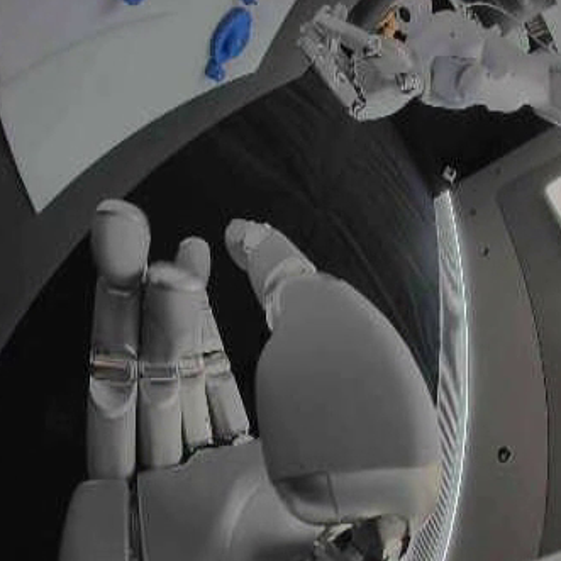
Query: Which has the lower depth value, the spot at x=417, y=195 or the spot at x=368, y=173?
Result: spot at x=368, y=173
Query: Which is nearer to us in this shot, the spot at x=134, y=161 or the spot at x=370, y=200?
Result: spot at x=134, y=161
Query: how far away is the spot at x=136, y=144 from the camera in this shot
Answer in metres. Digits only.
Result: 0.22
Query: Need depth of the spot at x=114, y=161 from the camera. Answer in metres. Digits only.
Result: 0.20
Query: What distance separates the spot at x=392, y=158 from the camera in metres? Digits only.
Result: 1.93
